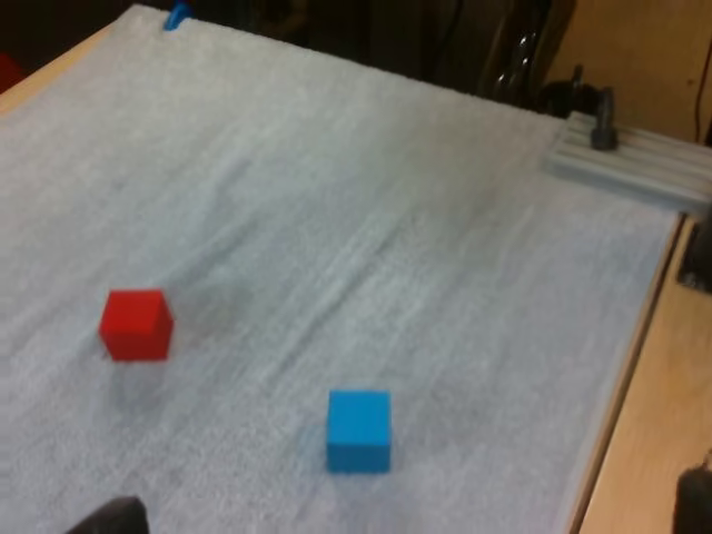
The segment joining the surface at (218, 205) and the surface at (447, 413) has a length of 27.1 cm.
The segment joining the surface at (197, 447) and the surface at (665, 162) has a length of 44.4 cm.
The segment joining the surface at (397, 357) and the surface at (468, 289) has a length of 7.9 cm.
The distance from the camera to the surface at (447, 413) is 45.2 cm.
